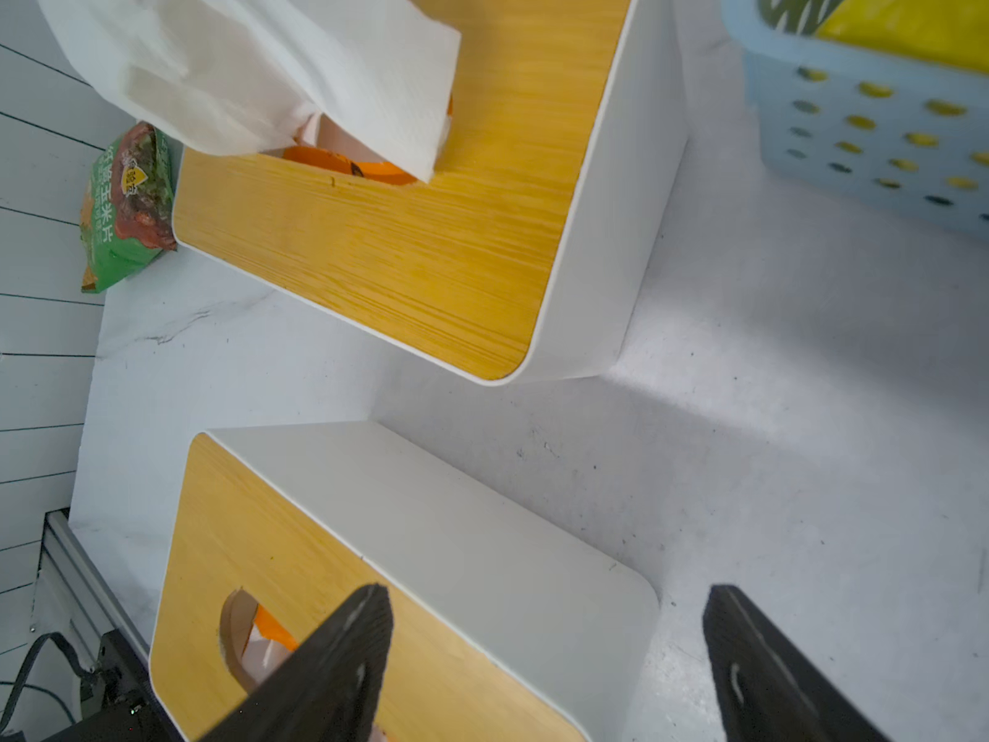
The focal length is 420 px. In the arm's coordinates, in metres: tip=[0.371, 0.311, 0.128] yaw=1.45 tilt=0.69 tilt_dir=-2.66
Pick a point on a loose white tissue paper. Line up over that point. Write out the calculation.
Loose white tissue paper: pixel (258, 70)
Where the gripper would land: (647, 509)
Gap right in the image: about -0.097 m
Gap up in the image: about 0.142 m
Image right, in the arm's axes = (cos(yaw), sin(yaw)) = (cos(1.45), sin(1.45)) = (0.121, 0.993)
Image up, in the arm's axes = (-sin(yaw), cos(yaw)) = (-0.993, 0.121)
Move = gap right * image right + gap up * image up = -0.097 * (0.121, 0.993) + 0.142 * (-0.993, 0.121) = (-0.153, -0.079) m
New position = tip + move = (0.371, 0.311) + (-0.153, -0.079) = (0.218, 0.232) m
Distance to move = sqrt((-0.153)^2 + (-0.079)^2) = 0.172 m
Lined up before moving (within 0.02 m)? 0.172 >= 0.02, so no
